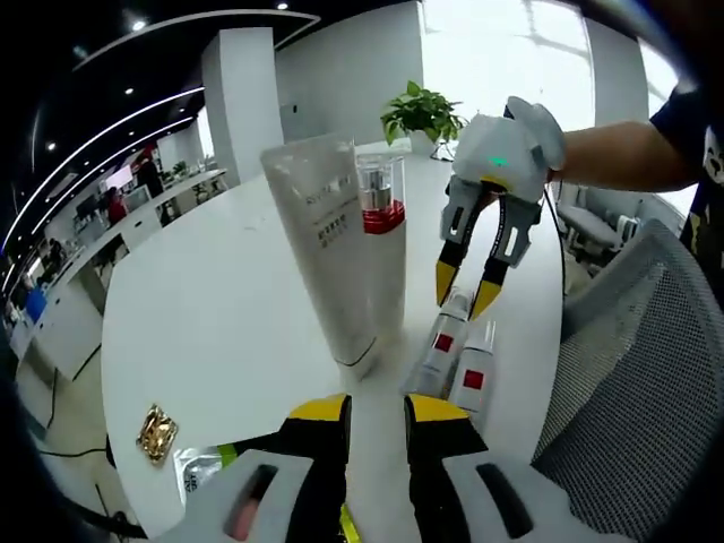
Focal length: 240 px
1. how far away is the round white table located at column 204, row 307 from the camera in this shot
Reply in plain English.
The camera is separated from the round white table located at column 204, row 307 by 29.2 centimeters.
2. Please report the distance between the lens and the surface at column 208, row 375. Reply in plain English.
The surface at column 208, row 375 lies at roughly 20.6 centimeters from the camera.
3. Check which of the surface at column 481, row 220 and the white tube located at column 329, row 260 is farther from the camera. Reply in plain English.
Between the surface at column 481, row 220 and the white tube located at column 329, row 260, the greater distance from the camera belongs to the surface at column 481, row 220.
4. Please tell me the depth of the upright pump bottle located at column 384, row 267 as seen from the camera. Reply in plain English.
The distance from the camera to the upright pump bottle located at column 384, row 267 is 17.3 centimeters.
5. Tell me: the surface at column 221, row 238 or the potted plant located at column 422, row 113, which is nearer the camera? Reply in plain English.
Of the surface at column 221, row 238 and the potted plant located at column 422, row 113, the lower depth value goes to the surface at column 221, row 238.
